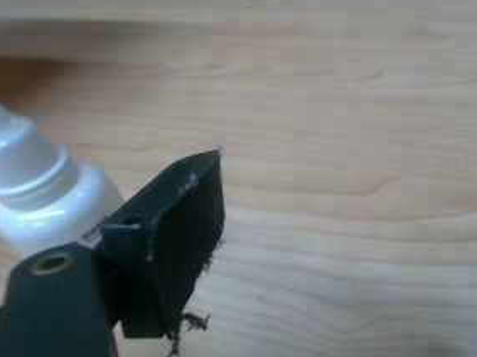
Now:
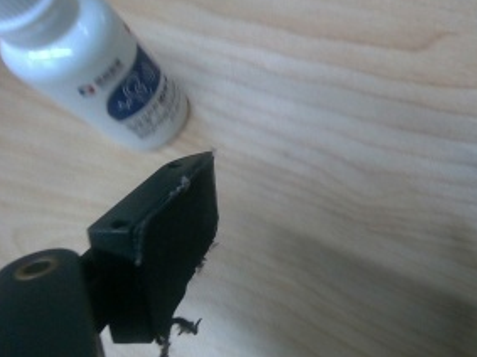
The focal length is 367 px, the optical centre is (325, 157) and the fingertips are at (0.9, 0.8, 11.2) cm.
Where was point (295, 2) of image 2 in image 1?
[260, 166]
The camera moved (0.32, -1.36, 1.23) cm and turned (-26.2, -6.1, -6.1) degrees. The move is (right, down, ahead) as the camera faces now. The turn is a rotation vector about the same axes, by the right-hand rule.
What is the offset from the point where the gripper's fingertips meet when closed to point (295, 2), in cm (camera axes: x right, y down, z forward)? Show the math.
Match in image 1: (260, 166)
Lens distortion: small
Corrected for the turn = (260, 166) rotated by (26.2, 6.1, 6.1) degrees = (305, -17)
Shift in y = -17 - 2 = -19 px
Pixels from centre = -17 - 157 = -174 px
Depth = (focal length * move down - pixels from centre * move ahead) / shift = (367 * (-1.36) - (-174) * 1.23) / (-19) = (-499.12 - (-214.02)) / (-19) = -285.1 / (-19) = 15.0 cm
Right of the camera = (x - centre x) * depth / focal length = (295 - 325) * 15.0 / 367 = -1.2 cm
Down from the camera = (y - centre y) * depth / focal length = (2 - 157) * 15.0 / 367 = -6.3 cm
Offset = (right, down, depth) - fingertips = (-1.2, -6.3, 15.0) - (0.9, 0.8, 11.2) = (-2.1, -7.1, 3.8) cm
Between the fingers? no
